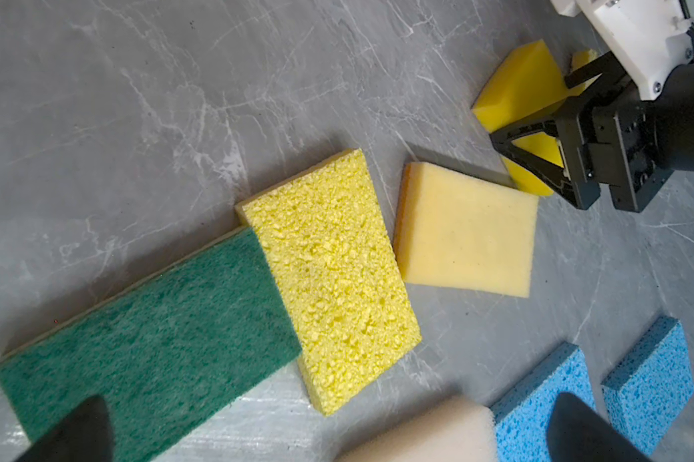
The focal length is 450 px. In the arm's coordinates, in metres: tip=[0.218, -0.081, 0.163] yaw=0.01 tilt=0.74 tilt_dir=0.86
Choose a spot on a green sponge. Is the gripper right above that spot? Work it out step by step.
Green sponge: at (171, 348)
Spot straight below the gripper: (188, 299)
Error right in the picture ~ -0.007 m
Error up in the picture ~ -0.020 m
Picture right, in the arm's axes = (cos(yaw), sin(yaw)) = (cos(0.01), sin(0.01)) = (1.000, 0.010)
Picture up, in the arm's axes = (-sin(yaw), cos(yaw)) = (-0.010, 1.000)
Move = error right * picture right + error up * picture up = -0.007 * (1.000, 0.010) + (-0.020) * (-0.010, 1.000) = (-0.007, -0.020) m
New position = tip + move = (0.218, -0.081) + (-0.007, -0.020) = (0.211, -0.101) m
Length of the move = sqrt((-0.007)**2 + (-0.020)**2) = 0.021 m
Lined up (within 0.02 m)? 0.021 >= 0.02, so no
